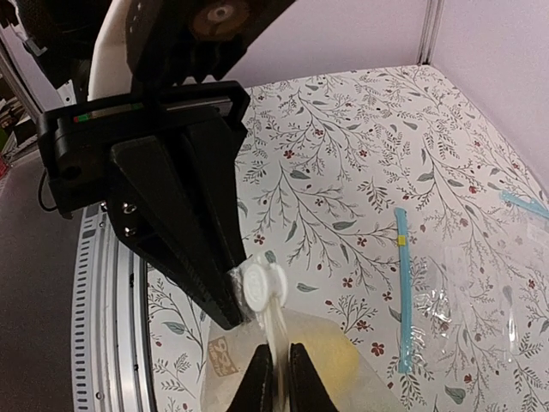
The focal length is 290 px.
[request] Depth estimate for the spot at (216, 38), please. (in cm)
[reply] I'd say 7.3 cm.
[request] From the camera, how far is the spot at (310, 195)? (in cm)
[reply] It's 43.8 cm away.
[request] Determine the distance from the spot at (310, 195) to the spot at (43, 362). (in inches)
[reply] Around 19.7 in.
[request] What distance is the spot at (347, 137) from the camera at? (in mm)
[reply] Its depth is about 502 mm.
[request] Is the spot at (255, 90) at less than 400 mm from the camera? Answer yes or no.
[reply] no
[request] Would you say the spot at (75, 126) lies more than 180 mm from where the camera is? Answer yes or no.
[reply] no
